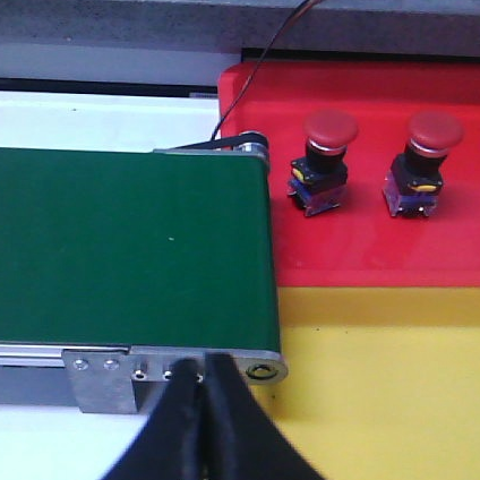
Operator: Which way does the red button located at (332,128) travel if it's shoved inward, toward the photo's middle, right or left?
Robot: Left.
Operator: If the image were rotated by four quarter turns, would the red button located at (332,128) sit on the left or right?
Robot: Right.
